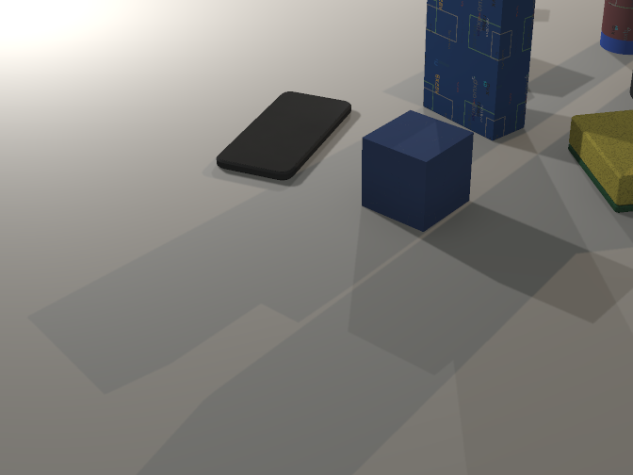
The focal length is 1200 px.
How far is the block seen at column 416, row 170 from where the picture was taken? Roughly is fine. 91 centimeters
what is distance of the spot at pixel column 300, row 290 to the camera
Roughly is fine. 87 centimeters
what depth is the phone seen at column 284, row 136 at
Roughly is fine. 105 centimeters
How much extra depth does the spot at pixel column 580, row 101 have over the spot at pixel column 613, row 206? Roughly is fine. 17 centimeters
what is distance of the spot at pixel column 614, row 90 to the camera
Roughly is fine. 114 centimeters
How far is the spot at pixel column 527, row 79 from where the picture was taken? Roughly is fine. 105 centimeters
